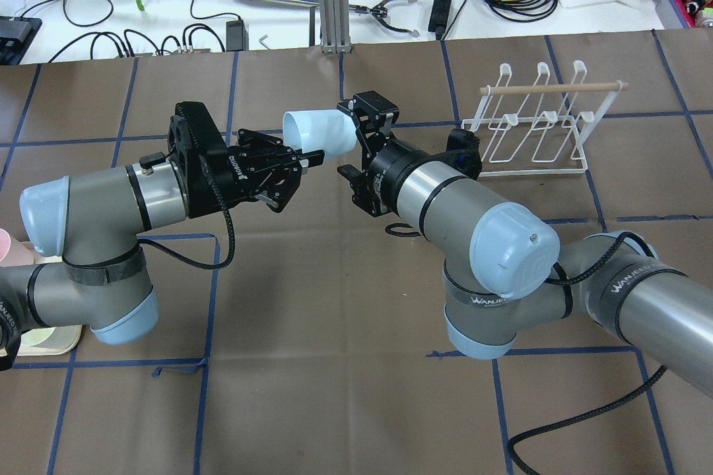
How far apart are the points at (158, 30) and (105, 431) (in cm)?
101.0
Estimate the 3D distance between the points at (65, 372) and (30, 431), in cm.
10.2
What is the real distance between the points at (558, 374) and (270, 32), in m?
1.04
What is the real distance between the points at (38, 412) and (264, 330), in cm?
39.7
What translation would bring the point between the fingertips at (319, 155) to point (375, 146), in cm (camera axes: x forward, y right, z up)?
-5.9, 6.7, 0.0
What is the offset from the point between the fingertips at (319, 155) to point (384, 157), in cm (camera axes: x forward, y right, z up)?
-9.4, 7.4, -1.9
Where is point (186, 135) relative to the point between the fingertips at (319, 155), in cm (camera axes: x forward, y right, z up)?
-14.0, -13.0, -0.5
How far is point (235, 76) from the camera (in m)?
1.06
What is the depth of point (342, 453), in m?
0.72
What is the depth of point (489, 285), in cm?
40.3
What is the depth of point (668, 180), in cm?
89.9
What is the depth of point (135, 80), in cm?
107.8
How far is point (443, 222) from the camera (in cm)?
43.0
